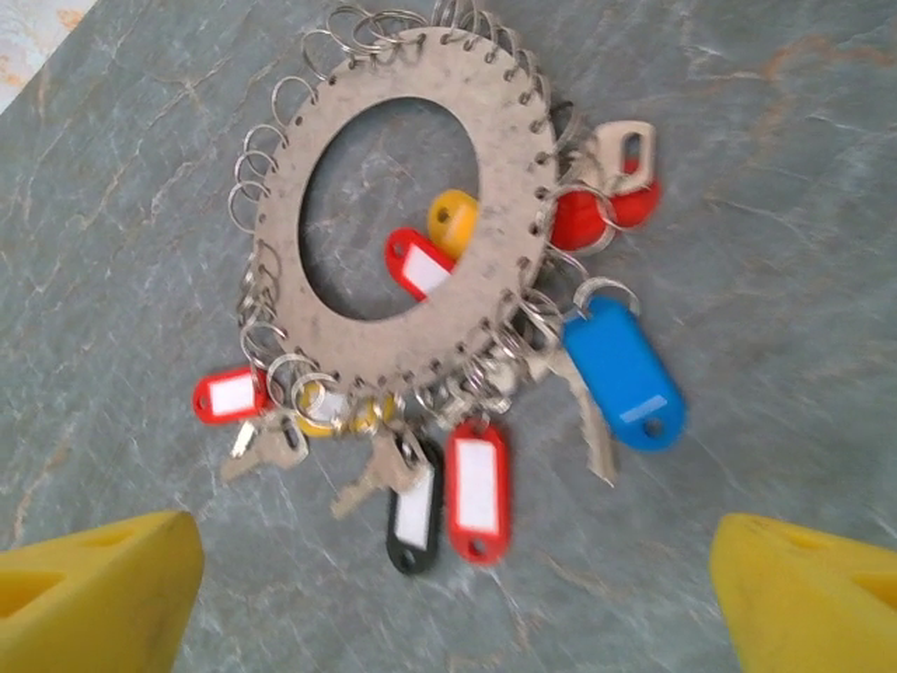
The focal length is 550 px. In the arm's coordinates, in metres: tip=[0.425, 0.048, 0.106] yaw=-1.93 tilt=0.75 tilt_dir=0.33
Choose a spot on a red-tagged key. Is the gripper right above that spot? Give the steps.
Red-tagged key: pixel (478, 470)
Spot straight below the gripper: (600, 470)
Offset right in the picture ≈ -0.040 m
Offset up in the picture ≈ -0.002 m
Picture right, in the arm's axes = (cos(yaw), sin(yaw)) = (cos(-1.93), sin(-1.93)) = (-0.352, -0.936)
Picture up, in the arm's axes = (-sin(yaw), cos(yaw)) = (0.936, -0.352)
Move = offset right * picture right + offset up * picture up = -0.040 * (-0.352, -0.936) + (-0.002) * (0.936, -0.352) = (0.012, 0.038) m
Target = tip + move = (0.425, 0.048) + (0.012, 0.038) = (0.437, 0.086) m
Length of the move = sqrt(0.012^2 + 0.038^2) = 0.040 m
Lined up (within 0.02 m)? 0.040 >= 0.02, so no
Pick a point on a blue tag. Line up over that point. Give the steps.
Blue tag: pixel (639, 400)
Spot straight below the gripper: (600, 470)
Offset right in the picture ≈ 0.013 m
Offset up in the picture ≈ 0.021 m
Picture right, in the arm's axes = (cos(yaw), sin(yaw)) = (cos(-1.93), sin(-1.93)) = (-0.352, -0.936)
Picture up, in the arm's axes = (-sin(yaw), cos(yaw)) = (0.936, -0.352)
Move = offset right * picture right + offset up * picture up = 0.013 * (-0.352, -0.936) + 0.021 * (0.936, -0.352) = (0.015, -0.020) m
Target = tip + move = (0.425, 0.048) + (0.015, -0.020) = (0.440, 0.028) m
Length of the move = sqrt(0.015^2 + (-0.020)^2) = 0.025 m
Lined up already (within 0.02 m)? 0.025 >= 0.02, so no
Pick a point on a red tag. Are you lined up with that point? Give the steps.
Red tag: pixel (226, 398)
Spot straight below the gripper: (600, 470)
Offset right in the picture ≈ -0.164 m
Offset up in the picture ≈ 0.019 m
Picture right, in the arm's axes = (cos(yaw), sin(yaw)) = (cos(-1.93), sin(-1.93)) = (-0.352, -0.936)
Picture up, in the arm's axes = (-sin(yaw), cos(yaw)) = (0.936, -0.352)
Move = offset right * picture right + offset up * picture up = -0.164 * (-0.352, -0.936) + 0.019 * (0.936, -0.352) = (0.076, 0.147) m
Target = tip + move = (0.425, 0.048) + (0.076, 0.147) = (0.501, 0.195) m
Length of the move = sqrt(0.076^2 + 0.147^2) = 0.165 m
Lined up (within 0.02 m)? 0.165 >= 0.02, so no
